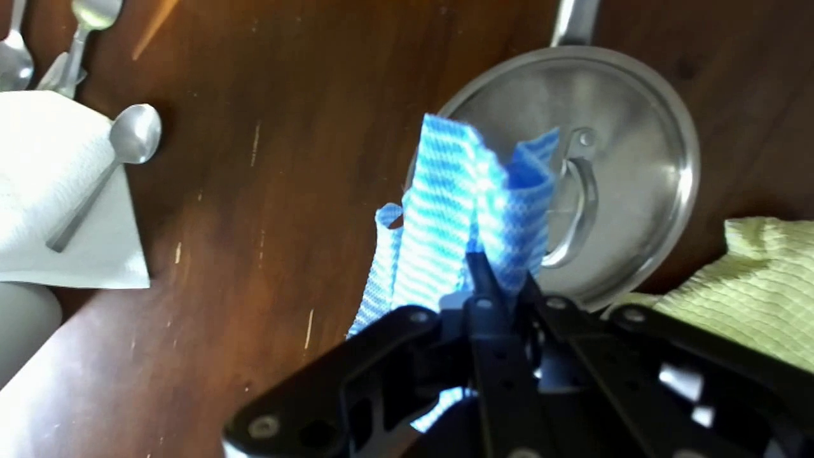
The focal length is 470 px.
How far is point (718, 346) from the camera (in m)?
0.11
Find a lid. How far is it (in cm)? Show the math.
Position in the image: (641, 172)
Endpoints: (527, 53), (656, 268)
Size in the image = sqrt((656 - 527)**2 + (268 - 53)**2) = 251 px
Real size ~ 16.5 cm
Depth = focal length * real size / size in the image = 470 * 16.5 / 251 = 30.9 cm
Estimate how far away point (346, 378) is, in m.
0.10
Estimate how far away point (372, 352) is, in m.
0.10
